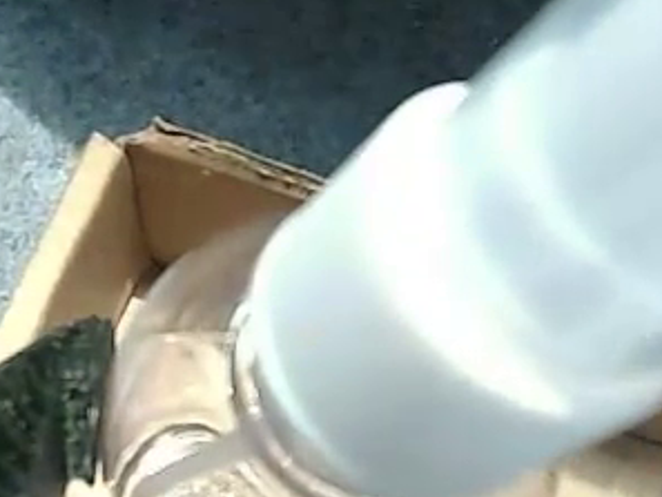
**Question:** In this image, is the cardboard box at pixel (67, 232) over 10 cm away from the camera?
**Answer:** yes

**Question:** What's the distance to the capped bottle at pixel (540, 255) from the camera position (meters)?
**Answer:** 0.081 m

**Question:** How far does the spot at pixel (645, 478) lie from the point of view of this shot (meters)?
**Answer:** 0.180 m

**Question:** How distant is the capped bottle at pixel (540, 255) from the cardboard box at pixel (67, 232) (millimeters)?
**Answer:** 79 mm

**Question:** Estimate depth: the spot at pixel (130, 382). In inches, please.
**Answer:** 4.3 in

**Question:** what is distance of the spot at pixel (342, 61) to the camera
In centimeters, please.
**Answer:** 20.6 cm

